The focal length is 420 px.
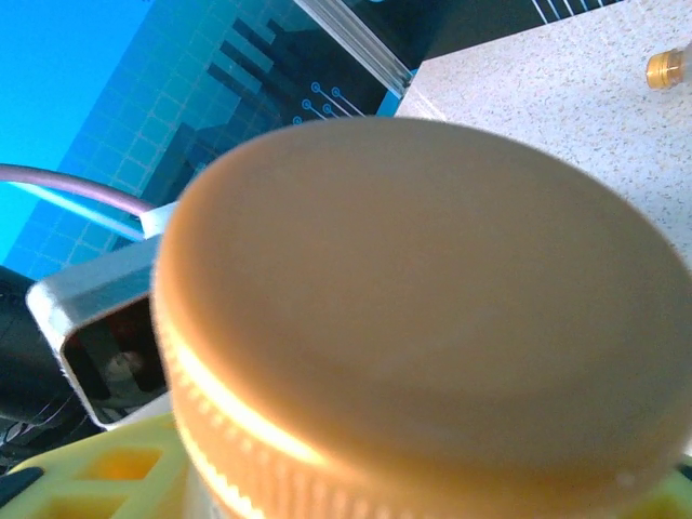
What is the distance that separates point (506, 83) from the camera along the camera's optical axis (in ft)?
1.924

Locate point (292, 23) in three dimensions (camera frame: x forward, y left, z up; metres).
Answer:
(0.727, 0.095, 0.416)

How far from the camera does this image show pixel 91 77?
0.595 m

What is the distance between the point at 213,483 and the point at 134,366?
8.1 centimetres

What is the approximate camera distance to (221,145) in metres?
0.703

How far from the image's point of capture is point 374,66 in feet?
2.666

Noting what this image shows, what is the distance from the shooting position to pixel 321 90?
779mm

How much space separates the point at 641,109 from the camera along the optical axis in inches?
16.48

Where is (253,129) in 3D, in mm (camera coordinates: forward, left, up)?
(726, 162, 232)

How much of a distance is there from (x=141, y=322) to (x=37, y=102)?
0.630 m

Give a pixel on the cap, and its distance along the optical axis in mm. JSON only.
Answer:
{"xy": [433, 314], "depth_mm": 50}

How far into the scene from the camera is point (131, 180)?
64.4 cm

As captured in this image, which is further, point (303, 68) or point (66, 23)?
point (303, 68)

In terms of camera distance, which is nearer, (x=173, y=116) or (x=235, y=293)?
(x=235, y=293)

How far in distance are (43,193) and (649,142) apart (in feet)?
2.428

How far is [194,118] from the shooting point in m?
0.675

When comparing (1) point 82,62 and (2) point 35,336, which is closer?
(2) point 35,336

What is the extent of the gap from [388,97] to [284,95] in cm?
22.2
